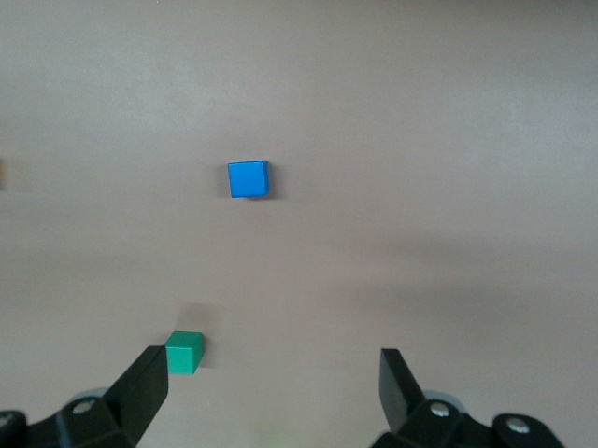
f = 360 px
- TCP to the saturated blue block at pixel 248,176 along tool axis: 35.8 centimeters.
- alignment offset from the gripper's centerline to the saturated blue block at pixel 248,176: Left 6.1 centimeters, up 8.7 centimeters.
